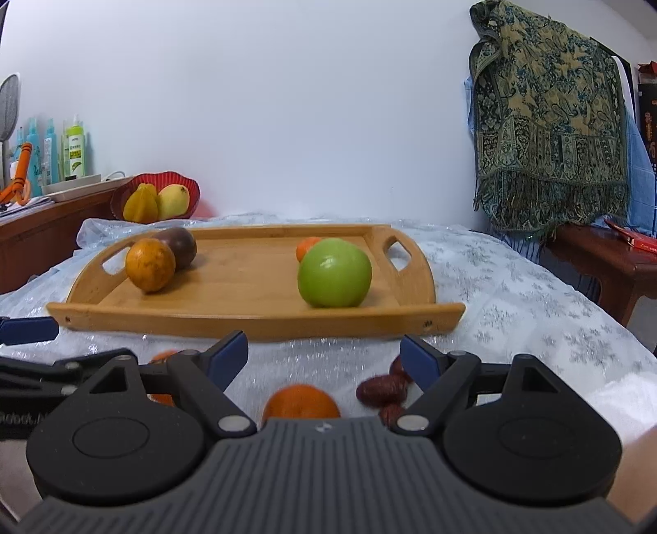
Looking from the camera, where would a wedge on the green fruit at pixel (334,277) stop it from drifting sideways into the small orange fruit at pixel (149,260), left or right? left
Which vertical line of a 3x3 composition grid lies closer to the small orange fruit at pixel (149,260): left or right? left
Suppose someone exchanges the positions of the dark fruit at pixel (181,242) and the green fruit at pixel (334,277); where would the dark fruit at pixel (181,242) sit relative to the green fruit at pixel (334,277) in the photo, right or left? right
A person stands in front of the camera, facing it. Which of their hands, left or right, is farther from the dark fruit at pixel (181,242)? left
